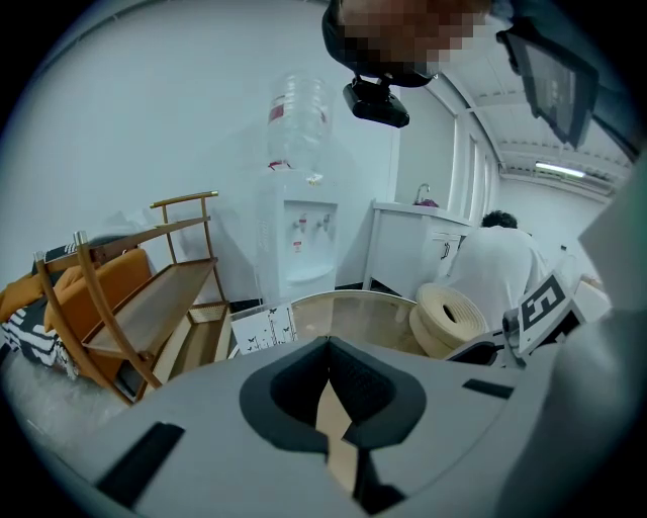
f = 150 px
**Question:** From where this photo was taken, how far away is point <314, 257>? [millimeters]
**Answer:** 669 mm.

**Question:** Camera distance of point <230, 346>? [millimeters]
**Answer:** 681 mm.

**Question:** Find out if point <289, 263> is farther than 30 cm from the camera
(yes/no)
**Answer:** Yes.

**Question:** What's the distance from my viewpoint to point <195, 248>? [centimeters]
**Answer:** 78.3 cm.

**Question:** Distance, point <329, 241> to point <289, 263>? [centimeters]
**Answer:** 20.8 cm.

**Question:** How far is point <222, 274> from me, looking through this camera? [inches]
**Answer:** 35.1 in.

